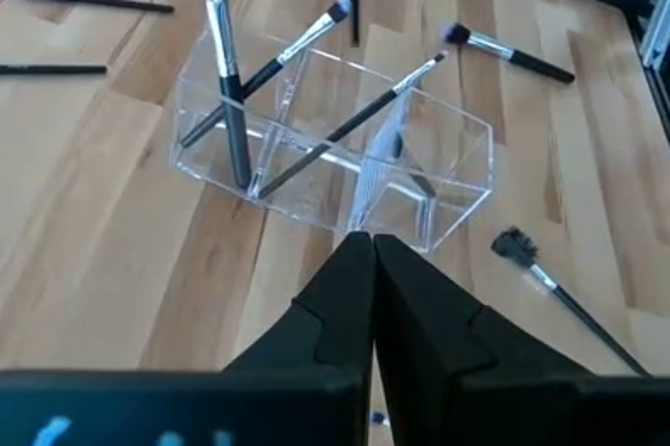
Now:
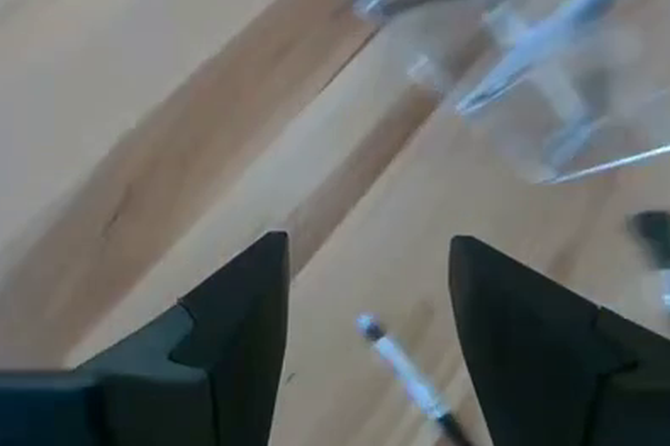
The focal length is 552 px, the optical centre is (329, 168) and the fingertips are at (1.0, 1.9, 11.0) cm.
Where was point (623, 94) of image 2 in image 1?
[438, 174]
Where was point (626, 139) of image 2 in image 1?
[460, 197]
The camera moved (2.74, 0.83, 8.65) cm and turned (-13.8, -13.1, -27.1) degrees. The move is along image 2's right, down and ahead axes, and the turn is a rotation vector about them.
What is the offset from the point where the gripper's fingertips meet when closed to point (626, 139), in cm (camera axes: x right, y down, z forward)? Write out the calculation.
Match in image 1: (460, 197)
Lens distortion: small, but the parallax is too slight for a reliable depth
Depth by eye ≈ 29.4 cm
Right of the camera ≈ 16.0 cm
Down from the camera ≈ -1.6 cm
Offset = (right, down, depth) − fingertips = (16.0, -1.6, 29.4) − (1.0, 1.9, 11.0) = (15.0, -3.5, 18.4) cm
Between the fingers? no
